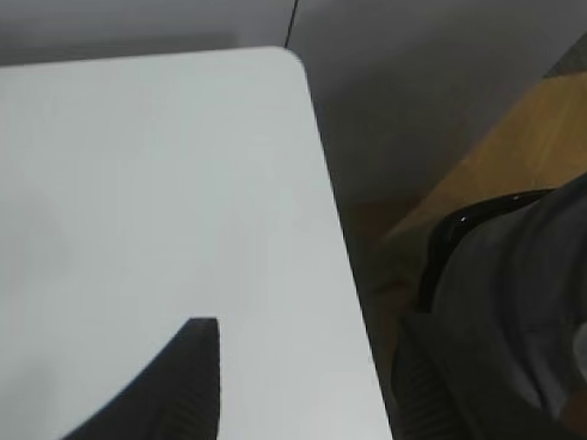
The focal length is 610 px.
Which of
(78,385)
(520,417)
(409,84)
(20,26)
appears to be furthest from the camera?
(409,84)

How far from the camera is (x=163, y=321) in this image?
1.383 feet

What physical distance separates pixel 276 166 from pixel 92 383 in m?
0.201

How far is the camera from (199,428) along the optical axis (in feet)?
0.334

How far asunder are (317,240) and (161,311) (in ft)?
0.407

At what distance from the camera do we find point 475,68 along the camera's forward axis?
0.804m

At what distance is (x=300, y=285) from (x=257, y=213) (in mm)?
62

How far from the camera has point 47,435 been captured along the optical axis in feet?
1.261

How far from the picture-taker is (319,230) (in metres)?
0.464

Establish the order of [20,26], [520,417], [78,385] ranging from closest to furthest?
1. [520,417]
2. [78,385]
3. [20,26]

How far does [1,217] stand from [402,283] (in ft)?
3.234

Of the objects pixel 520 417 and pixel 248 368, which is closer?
pixel 520 417

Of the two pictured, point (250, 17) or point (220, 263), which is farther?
point (250, 17)

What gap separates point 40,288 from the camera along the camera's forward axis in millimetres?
413

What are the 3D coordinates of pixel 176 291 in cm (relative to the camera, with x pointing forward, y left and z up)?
(42.9, 8.2, -5.0)

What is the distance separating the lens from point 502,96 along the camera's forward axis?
902 millimetres

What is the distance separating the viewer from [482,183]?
4.720ft

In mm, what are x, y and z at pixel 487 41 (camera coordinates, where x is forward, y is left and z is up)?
(752, -238, 220)

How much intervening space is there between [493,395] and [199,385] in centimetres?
4.6

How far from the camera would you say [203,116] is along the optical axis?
0.475m

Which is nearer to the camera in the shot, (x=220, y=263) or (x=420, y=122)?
(x=220, y=263)

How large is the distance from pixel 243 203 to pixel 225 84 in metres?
0.104

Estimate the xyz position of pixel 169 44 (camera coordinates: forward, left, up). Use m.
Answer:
(0.589, 0.120, 0.169)
